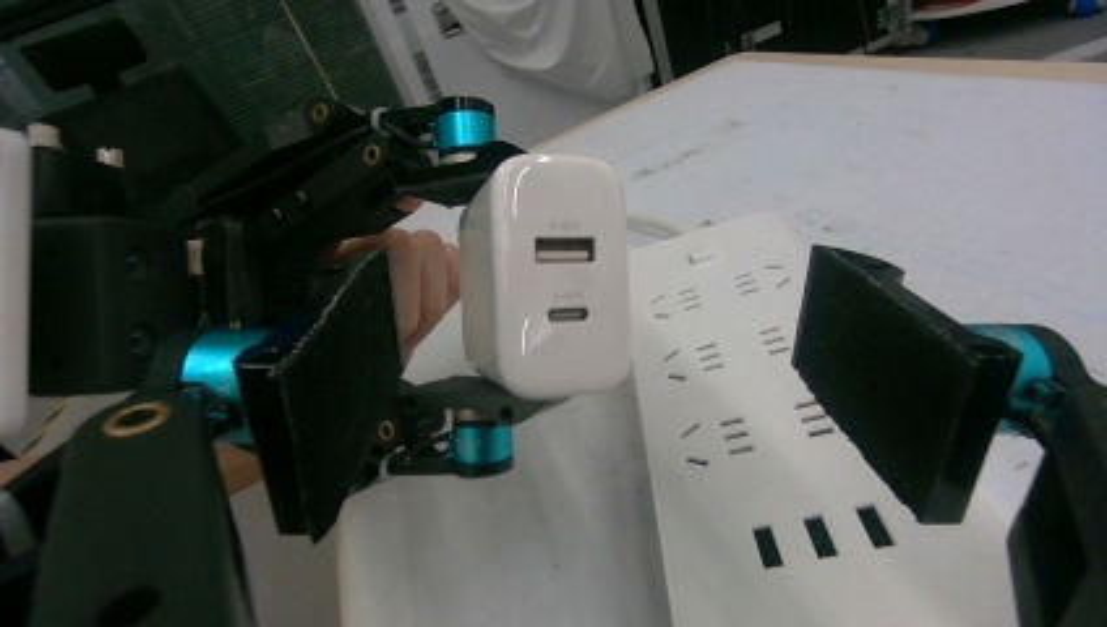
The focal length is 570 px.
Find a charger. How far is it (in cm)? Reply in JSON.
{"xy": [549, 275], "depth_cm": 10.9}
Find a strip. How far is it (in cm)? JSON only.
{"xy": [742, 434], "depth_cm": 18.7}
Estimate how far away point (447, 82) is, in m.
1.691
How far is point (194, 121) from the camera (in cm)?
162.0
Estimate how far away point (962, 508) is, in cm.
7.6
